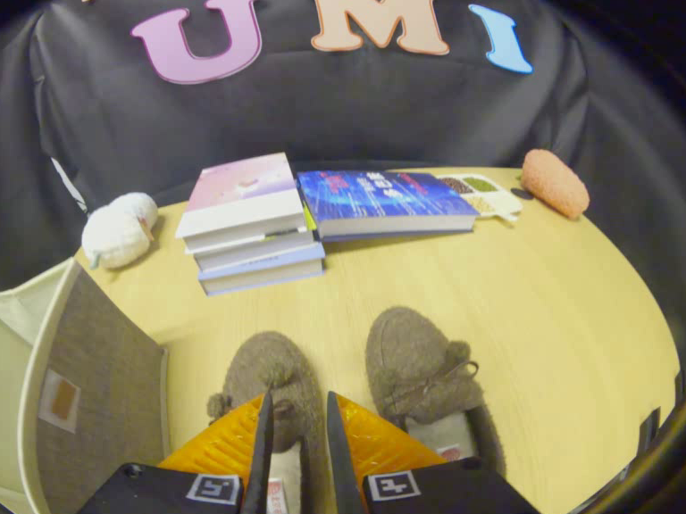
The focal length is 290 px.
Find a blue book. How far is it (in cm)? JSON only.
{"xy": [297, 265], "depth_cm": 39.2}
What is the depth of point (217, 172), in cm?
48.7
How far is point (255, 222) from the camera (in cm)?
34.7
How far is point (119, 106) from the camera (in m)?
0.49
